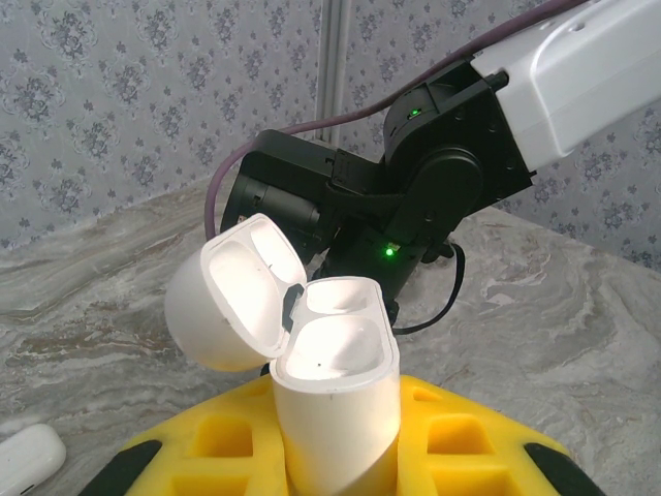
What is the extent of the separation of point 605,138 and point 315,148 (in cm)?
57.5

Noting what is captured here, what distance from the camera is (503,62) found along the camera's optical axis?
189 mm

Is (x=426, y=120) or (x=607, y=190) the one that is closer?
(x=426, y=120)

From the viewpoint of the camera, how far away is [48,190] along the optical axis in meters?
0.528

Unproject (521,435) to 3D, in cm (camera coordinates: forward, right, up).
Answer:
(6.4, 2.9, -3.0)

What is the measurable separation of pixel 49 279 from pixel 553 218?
2.507ft

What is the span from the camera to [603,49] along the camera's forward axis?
0.176 metres

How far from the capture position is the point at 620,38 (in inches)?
6.82

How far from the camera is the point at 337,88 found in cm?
86.9

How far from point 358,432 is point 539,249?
24.55 inches

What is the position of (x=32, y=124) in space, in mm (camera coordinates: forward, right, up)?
(486, -368, 150)

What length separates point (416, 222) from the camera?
0.212 metres

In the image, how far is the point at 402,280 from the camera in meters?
0.256

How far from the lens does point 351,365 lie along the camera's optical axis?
0.223ft

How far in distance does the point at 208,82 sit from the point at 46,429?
1.758 ft

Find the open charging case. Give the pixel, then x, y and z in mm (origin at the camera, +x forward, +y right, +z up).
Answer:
(332, 361), at (70, -1, -19)

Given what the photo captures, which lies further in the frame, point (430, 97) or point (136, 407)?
point (136, 407)

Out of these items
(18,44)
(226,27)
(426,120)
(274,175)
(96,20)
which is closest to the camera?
(426,120)
